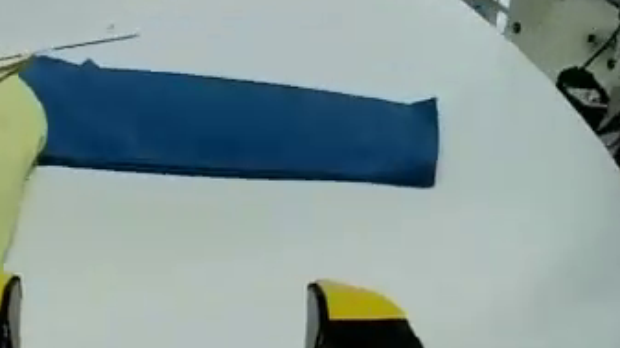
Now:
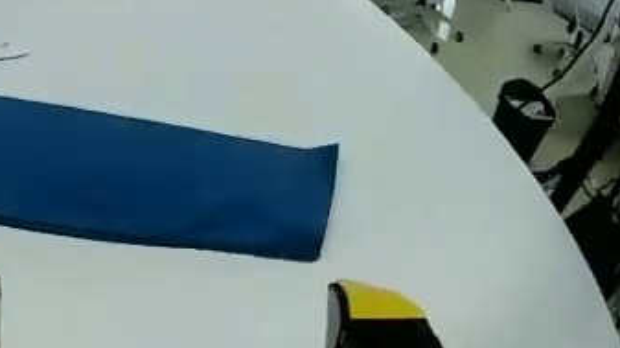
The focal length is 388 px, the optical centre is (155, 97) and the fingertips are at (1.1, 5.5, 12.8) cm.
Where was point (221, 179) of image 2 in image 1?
[340, 126]
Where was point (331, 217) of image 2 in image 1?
[440, 153]
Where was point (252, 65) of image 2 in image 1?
[347, 38]
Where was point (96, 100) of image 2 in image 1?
[212, 68]
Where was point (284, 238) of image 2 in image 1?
[402, 169]
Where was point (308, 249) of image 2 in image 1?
[424, 177]
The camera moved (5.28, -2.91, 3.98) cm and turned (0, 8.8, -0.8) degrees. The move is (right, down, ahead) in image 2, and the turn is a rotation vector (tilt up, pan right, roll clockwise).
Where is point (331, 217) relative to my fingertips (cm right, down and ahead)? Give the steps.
Same point in image 1: (440, 153)
Lens distortion: significant, but it mostly cancels in the depth
With the camera's turn undone = (440, 153) rotated by (0, -8.8, 0.8) degrees = (356, 151)
Shift in y = 151 − 217 = -66 px
Pixels from centre = 151 − 97 = 54 px
Depth = (focal length × move down − pixels from centre × move ahead) ÷ shift = (388 × (-2.91) − 54 × 3.98) ÷ (-66) = (-1129.08 − 214.92) ÷ (-66) = -1344 ÷ (-66) = 20.4 cm
Right of the camera ≈ 10.4 cm
Down from the camera ≈ 7.0 cm
Offset = (right, down, depth) − fingertips = (10.4, 7.0, 20.4) − (1.1, 5.5, 12.8) = (9.3, 1.5, 7.6) cm
If I closed now, would that point be between the fingertips? no
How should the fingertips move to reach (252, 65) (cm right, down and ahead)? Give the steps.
Same point in image 1: (347, 38)
Lens distortion: too large to triangulate
Depth by eye ≈ 36.0 cm
Right of the camera ≈ 9.2 cm
Down from the camera ≈ -3.1 cm
Offset = (right, down, depth) − fingertips = (9.2, -3.1, 36.0) − (1.1, 5.5, 12.8) = (8.1, -8.6, 23.2) cm
If I closed now, would that point be between the fingertips? no
